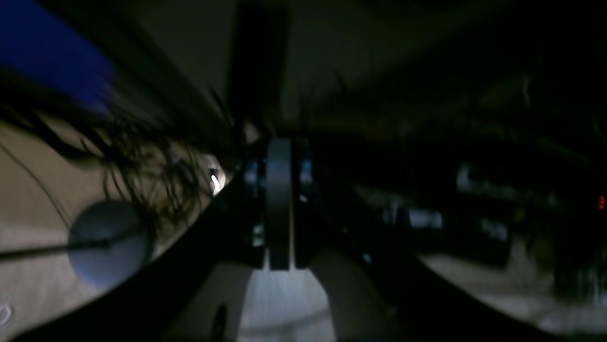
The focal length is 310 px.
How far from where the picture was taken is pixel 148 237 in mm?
776

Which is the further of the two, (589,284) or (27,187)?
(27,187)

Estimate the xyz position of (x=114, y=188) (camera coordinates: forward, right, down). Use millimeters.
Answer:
(857, -525, 50)

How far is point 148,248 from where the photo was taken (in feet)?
2.54

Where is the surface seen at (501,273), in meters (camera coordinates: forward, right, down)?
(0.684, 0.446, 0.231)

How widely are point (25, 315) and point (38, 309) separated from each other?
0.125 feet

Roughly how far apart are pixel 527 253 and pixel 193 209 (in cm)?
80.3

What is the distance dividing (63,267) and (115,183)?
25.2 centimetres

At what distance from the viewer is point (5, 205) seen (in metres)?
0.87

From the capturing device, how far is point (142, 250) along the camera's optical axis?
2.528ft

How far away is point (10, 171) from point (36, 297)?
374 mm

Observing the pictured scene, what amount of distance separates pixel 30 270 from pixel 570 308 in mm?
1323

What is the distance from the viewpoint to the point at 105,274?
0.76 m

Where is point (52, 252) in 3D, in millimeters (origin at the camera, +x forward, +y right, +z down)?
(747, -614, 201)

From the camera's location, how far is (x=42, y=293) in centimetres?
80.0

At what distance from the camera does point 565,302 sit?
0.66 m

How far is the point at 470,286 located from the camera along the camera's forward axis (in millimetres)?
686

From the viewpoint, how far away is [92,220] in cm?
77.9

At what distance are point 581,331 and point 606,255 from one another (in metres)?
0.17
